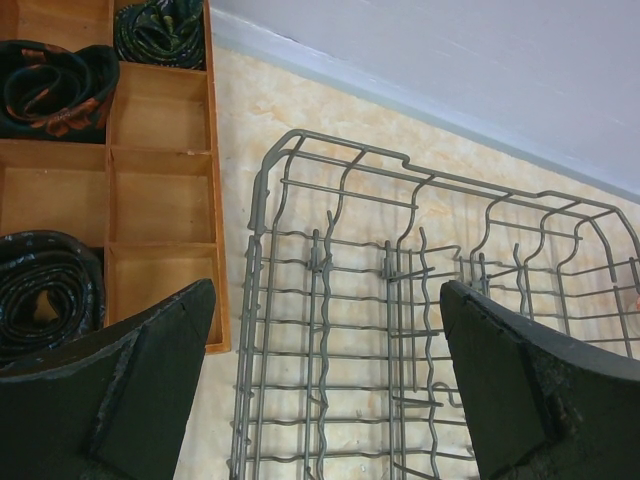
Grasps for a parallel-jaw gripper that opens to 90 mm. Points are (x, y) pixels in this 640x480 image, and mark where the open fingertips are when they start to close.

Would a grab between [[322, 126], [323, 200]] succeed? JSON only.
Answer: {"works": true}

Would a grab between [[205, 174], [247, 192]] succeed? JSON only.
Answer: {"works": false, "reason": "finger_hits_object"}

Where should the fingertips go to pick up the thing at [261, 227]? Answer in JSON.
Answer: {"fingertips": [[254, 150], [292, 170]]}

